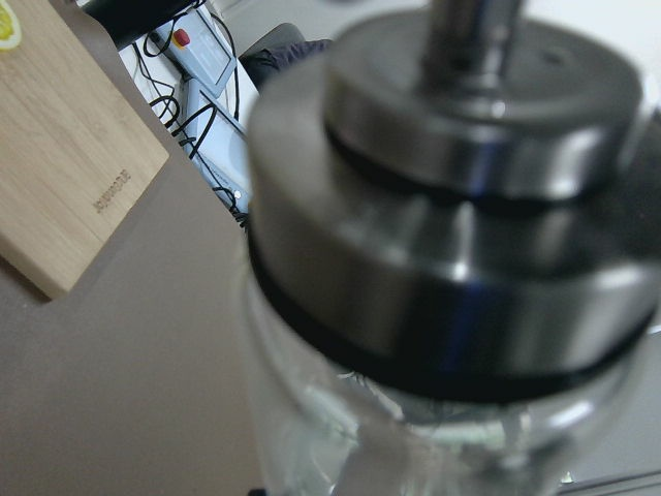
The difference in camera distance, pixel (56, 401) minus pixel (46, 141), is -5.7cm.
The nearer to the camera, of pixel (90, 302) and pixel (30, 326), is pixel (30, 326).
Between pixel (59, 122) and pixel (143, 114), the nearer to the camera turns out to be pixel (59, 122).
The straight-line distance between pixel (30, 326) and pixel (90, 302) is 5.8cm.
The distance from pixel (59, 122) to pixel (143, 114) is 14.1cm.
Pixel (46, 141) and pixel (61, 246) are 9.3cm apart.
